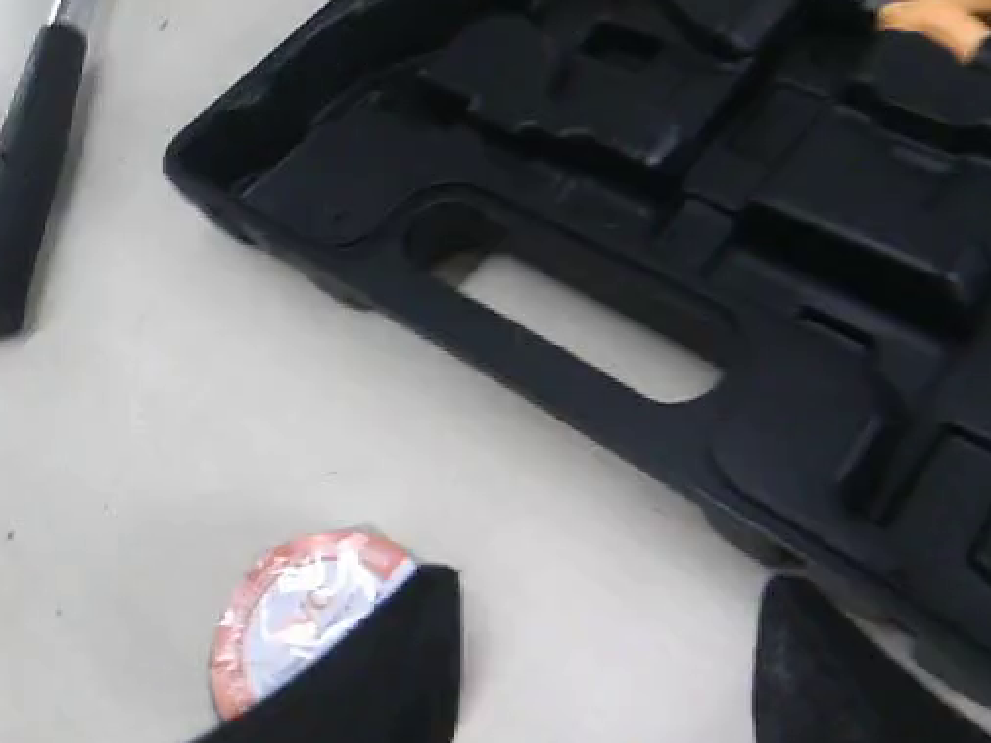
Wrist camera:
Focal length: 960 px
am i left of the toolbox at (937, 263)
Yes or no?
yes
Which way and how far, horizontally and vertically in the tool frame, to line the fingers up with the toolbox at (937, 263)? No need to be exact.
right: 9 cm, up: 2 cm
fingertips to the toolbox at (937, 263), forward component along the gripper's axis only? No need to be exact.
around 13 cm
